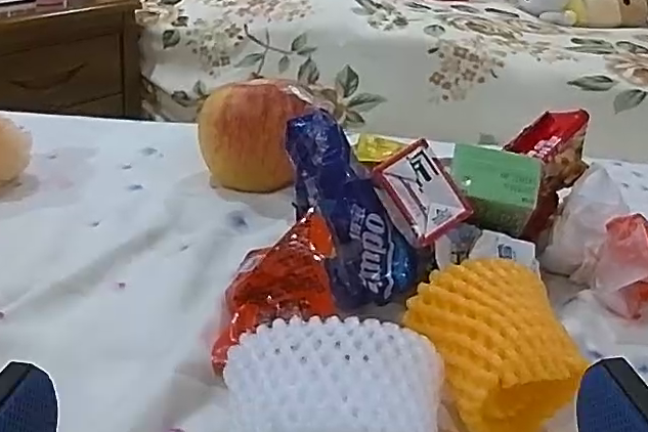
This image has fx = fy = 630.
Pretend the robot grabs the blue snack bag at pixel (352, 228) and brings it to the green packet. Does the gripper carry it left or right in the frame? Right.
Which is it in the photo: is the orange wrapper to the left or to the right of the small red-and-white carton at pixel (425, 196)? Left.
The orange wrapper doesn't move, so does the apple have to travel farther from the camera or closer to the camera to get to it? Closer.
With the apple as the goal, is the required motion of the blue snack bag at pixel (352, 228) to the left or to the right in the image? Left.
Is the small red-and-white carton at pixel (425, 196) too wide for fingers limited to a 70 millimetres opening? No.
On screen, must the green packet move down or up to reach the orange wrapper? Down.
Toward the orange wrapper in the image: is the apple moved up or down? Down.
